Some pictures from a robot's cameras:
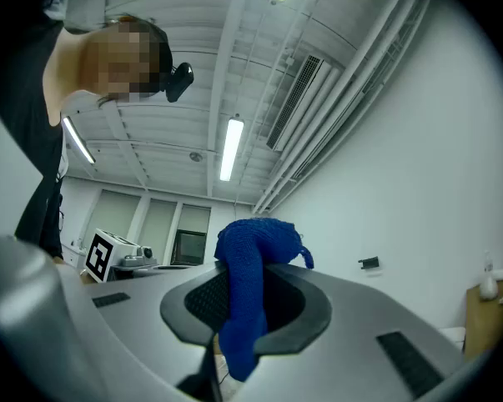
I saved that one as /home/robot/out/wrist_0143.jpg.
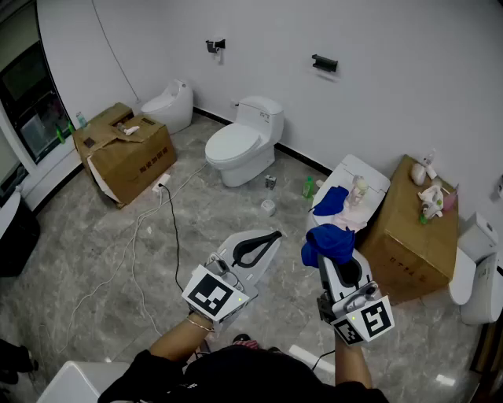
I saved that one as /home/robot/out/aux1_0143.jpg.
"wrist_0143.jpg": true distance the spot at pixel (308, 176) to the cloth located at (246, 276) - 7.5 feet
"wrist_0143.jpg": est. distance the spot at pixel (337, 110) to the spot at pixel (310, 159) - 2.8 feet
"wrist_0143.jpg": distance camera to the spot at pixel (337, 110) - 3.5 feet
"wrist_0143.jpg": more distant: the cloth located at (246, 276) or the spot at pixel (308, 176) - the spot at pixel (308, 176)
